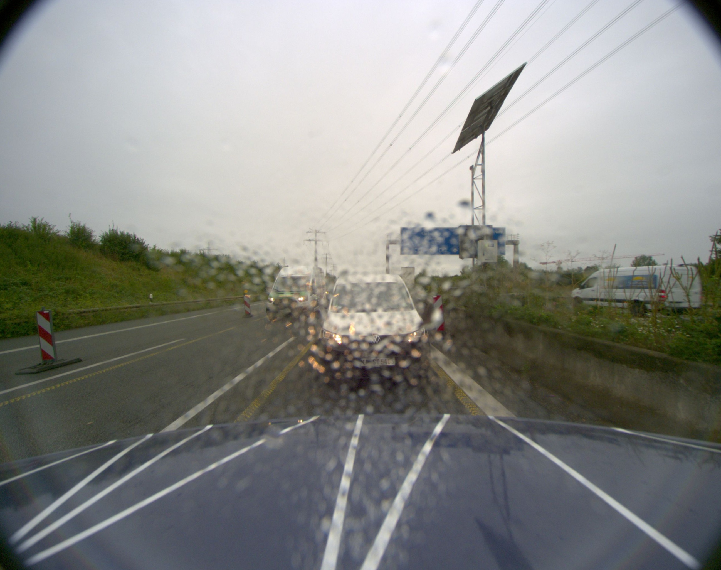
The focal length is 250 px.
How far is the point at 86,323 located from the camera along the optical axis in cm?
1147

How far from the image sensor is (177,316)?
1588 centimetres

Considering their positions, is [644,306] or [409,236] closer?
[644,306]

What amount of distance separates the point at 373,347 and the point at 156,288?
2616 centimetres

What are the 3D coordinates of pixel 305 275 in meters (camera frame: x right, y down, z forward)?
(-2.81, -0.62, 12.64)

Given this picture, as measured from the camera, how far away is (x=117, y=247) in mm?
23777

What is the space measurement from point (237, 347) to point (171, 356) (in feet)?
4.97

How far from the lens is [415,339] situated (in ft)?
12.3

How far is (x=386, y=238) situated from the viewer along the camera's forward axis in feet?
130

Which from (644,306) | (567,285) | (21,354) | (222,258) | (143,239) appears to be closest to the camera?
(644,306)

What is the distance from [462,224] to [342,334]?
129 ft

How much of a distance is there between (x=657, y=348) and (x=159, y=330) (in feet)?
47.6

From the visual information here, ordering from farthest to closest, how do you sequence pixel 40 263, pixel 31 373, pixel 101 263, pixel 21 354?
pixel 101 263, pixel 40 263, pixel 21 354, pixel 31 373

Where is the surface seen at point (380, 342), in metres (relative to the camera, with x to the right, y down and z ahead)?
(0.26, 0.77, 3.61)

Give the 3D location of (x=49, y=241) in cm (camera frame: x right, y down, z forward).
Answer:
(-2309, -345, 1874)

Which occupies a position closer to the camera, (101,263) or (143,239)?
(101,263)

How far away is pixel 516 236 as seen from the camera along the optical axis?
39.8 metres

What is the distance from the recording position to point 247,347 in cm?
713

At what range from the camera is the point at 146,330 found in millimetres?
10782

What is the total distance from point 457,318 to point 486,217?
10.9 feet

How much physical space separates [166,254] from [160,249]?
2.42 m

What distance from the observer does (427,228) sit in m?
38.6
